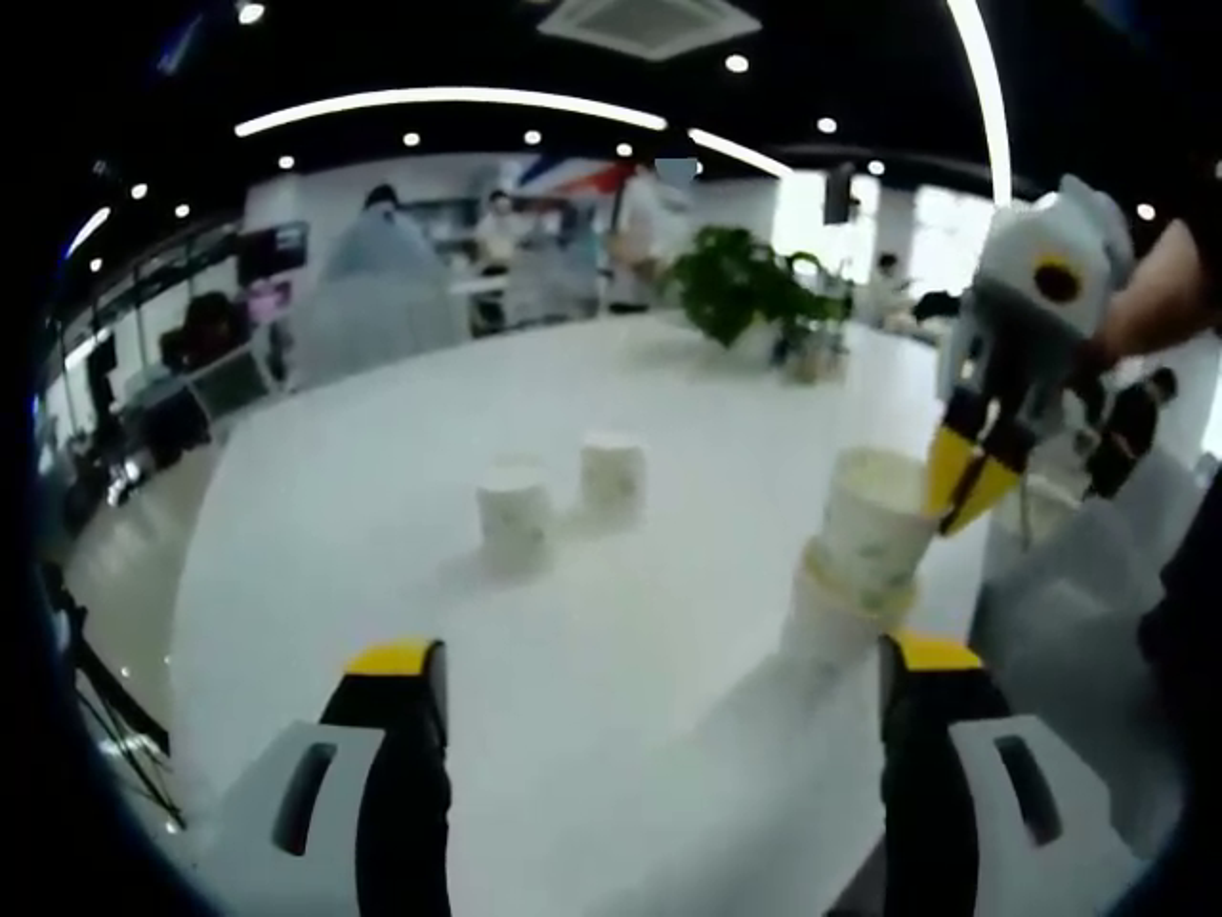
Is the cup near (x=613, y=457) more than 30 mm wide, edge to edge? -> Yes.
Work out how far the cup near (x=613, y=457) is from the camera's viewpoint. Give it in millimeters. Roughly is fine. Answer in a sentence. -> From the lens, the cup near (x=613, y=457) is about 342 mm away.
So how far away from us is the green plant near (x=732, y=277) in this picture? Give it in millimeters. Roughly is fine. Answer in a sentence. -> The estimated depth of the green plant near (x=732, y=277) from the camera is 683 mm.
